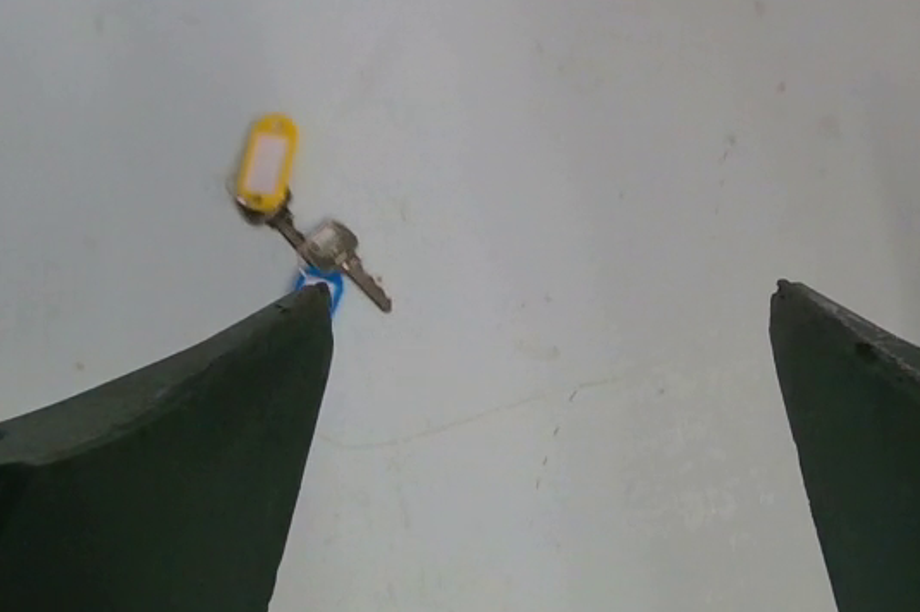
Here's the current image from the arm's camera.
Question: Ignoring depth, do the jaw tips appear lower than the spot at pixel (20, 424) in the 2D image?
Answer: no

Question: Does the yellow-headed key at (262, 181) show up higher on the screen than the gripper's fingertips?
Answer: yes

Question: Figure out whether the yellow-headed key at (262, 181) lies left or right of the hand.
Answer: left

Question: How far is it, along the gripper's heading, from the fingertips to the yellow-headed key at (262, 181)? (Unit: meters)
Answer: 0.161m

